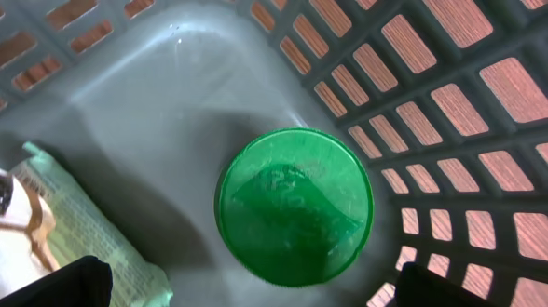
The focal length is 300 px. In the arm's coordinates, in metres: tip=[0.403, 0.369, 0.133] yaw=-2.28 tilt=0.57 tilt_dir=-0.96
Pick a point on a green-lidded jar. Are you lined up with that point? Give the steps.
Green-lidded jar: pixel (294, 203)
Going straight down, the gripper lands at: (238, 258)
Gap right in the image ≈ 0.023 m
Gap up in the image ≈ 0.022 m
Image right, in the arm's axes = (cos(yaw), sin(yaw)) = (cos(-2.28), sin(-2.28)) = (-0.651, -0.759)
Image up, in the arm's axes = (-sin(yaw), cos(yaw)) = (0.759, -0.651)
Move = gap right × image right + gap up × image up = 0.023 × (-0.651, -0.759) + 0.022 × (0.759, -0.651) = (0.002, -0.032) m
Target = tip + move = (0.403, 0.369) + (0.002, -0.032) = (0.405, 0.337) m
Length of the move = √(0.002² + (-0.032)²) = 0.032 m
Lined up (within 0.02 m)? 0.032 ≥ 0.02, so no
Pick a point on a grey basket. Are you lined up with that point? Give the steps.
Grey basket: pixel (219, 71)
Going straight down, the gripper lands at: (238, 258)
Gap right in the image ≈ -0.005 m
Gap up in the image ≈ 0.109 m
Image right, in the arm's axes = (cos(yaw), sin(yaw)) = (cos(-2.28), sin(-2.28)) = (-0.651, -0.759)
Image up, in the arm's axes = (-sin(yaw), cos(yaw)) = (0.759, -0.651)
Move = gap right × image right + gap up × image up = -0.005 × (-0.651, -0.759) + 0.109 × (0.759, -0.651) = (0.086, -0.067) m
Target = tip + move = (0.403, 0.369) + (0.086, -0.067) = (0.489, 0.302) m
Length of the move = √(0.086² + (-0.067)²) = 0.109 m
Lined up (within 0.02 m)? 0.109 ≥ 0.02, so no
